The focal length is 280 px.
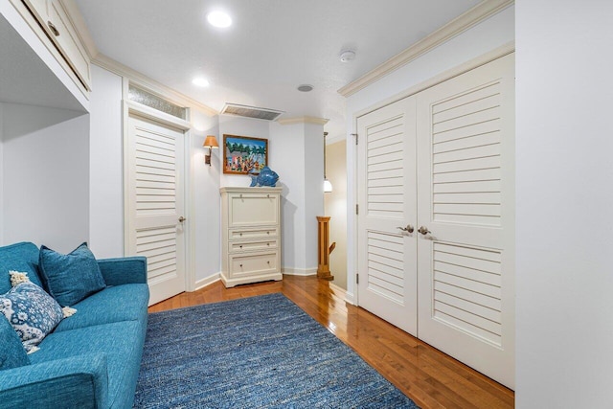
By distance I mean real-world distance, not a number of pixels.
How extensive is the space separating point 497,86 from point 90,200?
10.2 feet

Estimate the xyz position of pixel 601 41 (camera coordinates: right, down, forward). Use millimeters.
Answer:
(961, -529, 898)

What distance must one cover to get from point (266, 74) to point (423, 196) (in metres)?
1.85

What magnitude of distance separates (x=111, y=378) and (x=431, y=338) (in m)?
2.03

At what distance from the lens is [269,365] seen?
1.83 m

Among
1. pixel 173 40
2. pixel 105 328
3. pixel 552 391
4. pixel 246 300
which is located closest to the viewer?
pixel 552 391

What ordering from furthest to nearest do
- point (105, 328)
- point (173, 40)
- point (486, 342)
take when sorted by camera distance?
point (173, 40) → point (486, 342) → point (105, 328)

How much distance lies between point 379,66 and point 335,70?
400mm

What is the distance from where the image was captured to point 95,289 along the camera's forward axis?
1.94m

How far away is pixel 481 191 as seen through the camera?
70.1 inches

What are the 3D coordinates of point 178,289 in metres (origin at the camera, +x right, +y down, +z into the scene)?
(-1.52, 1.01, 3.29)

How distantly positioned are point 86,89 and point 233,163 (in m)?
1.87

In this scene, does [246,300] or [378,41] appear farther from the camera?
[246,300]

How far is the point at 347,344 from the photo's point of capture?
6.96 ft

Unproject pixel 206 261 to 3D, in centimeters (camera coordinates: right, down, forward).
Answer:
(-132, 76, 364)

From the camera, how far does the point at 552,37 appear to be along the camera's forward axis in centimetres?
102

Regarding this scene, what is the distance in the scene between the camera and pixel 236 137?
3918 mm

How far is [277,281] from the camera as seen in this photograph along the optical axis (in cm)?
384

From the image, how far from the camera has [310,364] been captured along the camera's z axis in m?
1.84

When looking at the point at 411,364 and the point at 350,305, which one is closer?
the point at 411,364

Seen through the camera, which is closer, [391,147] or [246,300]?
[391,147]

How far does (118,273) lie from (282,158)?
8.60 ft

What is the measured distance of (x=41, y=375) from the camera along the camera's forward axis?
810 mm
